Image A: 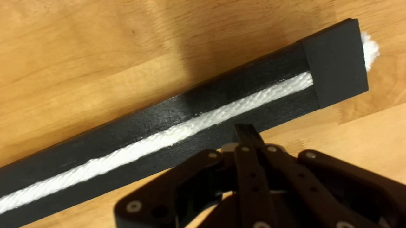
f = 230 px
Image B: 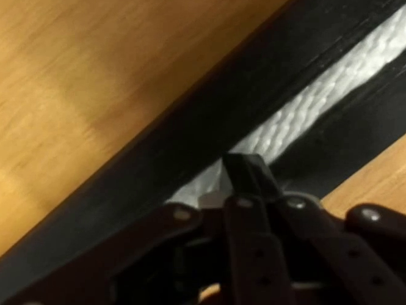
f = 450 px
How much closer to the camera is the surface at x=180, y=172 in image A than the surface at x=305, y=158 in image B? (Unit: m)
0.073
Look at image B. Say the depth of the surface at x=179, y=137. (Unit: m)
0.172
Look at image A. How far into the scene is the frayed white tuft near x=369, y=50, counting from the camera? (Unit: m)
0.209
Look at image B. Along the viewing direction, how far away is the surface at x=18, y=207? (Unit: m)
0.233
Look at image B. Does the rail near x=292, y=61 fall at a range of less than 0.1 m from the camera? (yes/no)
no
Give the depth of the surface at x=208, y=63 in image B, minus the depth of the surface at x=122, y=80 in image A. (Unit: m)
-0.043
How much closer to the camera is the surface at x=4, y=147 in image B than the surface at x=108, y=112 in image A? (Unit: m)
0.052
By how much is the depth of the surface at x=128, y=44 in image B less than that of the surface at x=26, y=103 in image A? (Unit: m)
0.055
